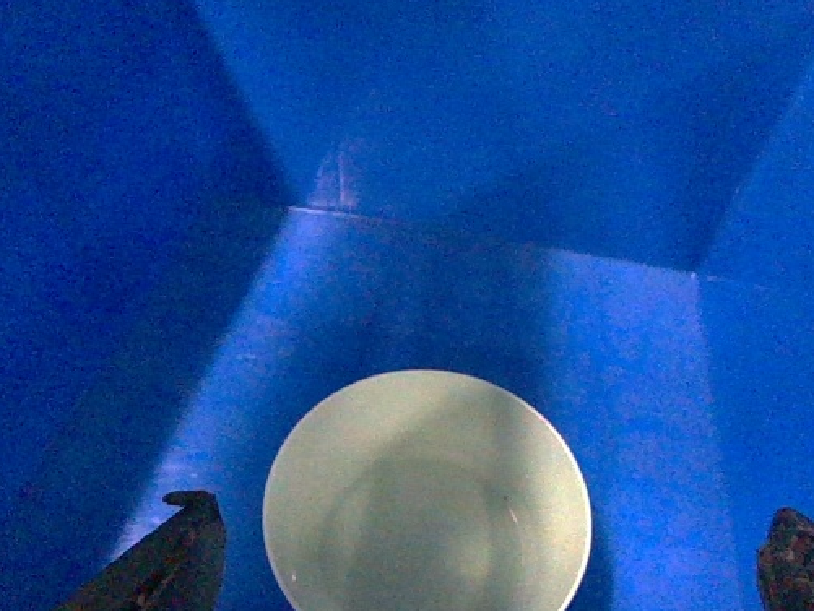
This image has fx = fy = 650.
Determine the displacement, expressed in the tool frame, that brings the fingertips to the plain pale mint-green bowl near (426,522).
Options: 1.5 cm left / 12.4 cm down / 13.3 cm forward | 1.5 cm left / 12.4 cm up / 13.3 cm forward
1.5 cm left / 12.4 cm down / 13.3 cm forward
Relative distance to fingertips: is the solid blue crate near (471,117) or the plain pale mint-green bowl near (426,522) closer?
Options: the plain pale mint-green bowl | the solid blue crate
the plain pale mint-green bowl
